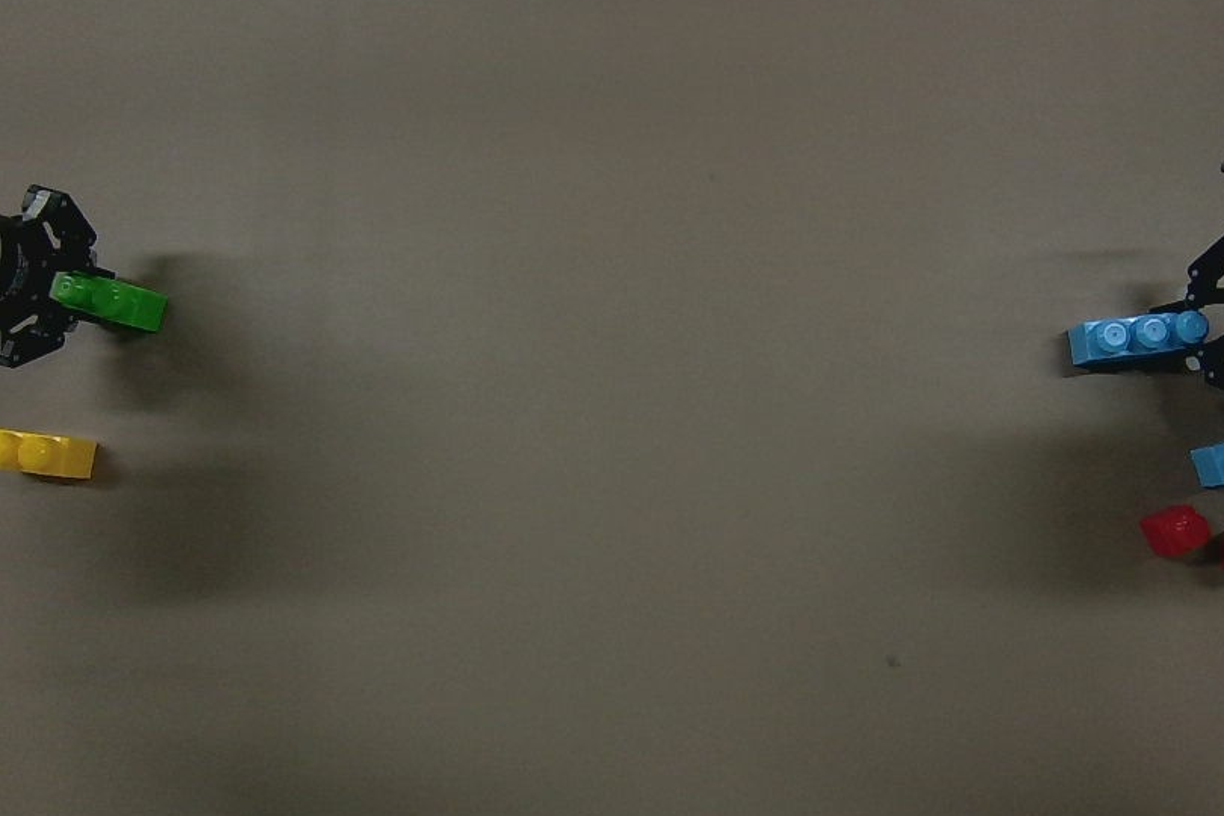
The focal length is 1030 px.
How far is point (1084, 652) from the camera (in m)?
0.837
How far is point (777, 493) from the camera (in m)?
0.849
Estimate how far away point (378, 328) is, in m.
0.871
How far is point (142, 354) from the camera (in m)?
0.854
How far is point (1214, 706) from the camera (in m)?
0.833
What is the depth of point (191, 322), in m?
0.863
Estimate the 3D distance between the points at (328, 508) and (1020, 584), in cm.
56.9
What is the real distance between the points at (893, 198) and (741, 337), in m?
0.177
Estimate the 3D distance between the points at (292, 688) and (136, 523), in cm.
18.7
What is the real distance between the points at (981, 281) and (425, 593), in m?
0.528
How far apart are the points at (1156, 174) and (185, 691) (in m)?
0.903
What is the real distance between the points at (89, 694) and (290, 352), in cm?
31.3
